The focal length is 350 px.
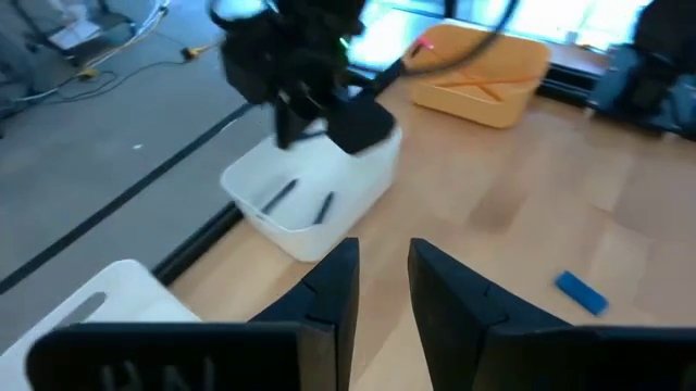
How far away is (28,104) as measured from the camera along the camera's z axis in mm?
2233

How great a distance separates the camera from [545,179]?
471 mm

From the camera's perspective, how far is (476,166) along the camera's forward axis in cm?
49.5

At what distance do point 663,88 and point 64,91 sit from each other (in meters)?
2.98

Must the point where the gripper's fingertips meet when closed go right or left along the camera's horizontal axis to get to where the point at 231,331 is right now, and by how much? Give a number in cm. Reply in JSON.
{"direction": "left", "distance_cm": 2.2}

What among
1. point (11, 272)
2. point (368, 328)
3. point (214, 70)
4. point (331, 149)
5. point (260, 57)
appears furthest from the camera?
point (214, 70)

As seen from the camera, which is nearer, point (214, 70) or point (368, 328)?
point (368, 328)

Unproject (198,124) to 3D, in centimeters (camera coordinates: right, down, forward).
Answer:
(-85.5, -41.7, 196.4)

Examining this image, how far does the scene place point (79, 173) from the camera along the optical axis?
179.9 centimetres

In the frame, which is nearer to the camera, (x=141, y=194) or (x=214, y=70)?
(x=141, y=194)

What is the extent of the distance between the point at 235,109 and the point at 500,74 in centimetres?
172.7

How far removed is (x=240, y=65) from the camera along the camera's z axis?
25.3cm

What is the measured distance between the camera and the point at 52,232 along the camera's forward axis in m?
1.57

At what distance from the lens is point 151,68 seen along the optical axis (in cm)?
237.9

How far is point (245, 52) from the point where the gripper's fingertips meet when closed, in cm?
20.9

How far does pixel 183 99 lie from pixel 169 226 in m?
0.96

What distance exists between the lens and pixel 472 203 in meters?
0.46

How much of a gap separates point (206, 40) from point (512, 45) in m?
2.58

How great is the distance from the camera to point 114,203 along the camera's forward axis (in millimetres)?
1649

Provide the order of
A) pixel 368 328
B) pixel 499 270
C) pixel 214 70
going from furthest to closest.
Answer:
pixel 214 70, pixel 499 270, pixel 368 328

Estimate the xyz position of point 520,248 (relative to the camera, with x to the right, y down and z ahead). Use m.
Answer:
(0.198, 0.058, 0.410)

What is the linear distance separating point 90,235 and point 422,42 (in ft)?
5.43

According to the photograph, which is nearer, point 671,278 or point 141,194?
point 671,278

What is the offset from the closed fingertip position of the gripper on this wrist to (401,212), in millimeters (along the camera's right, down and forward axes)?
(55, -1, 346)

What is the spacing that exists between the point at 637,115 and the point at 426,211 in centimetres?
34.9

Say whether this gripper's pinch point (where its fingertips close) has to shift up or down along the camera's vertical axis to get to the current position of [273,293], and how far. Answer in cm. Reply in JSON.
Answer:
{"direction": "down", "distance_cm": 8.9}

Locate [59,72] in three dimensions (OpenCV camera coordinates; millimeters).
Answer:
(-2020, -877, 2410)
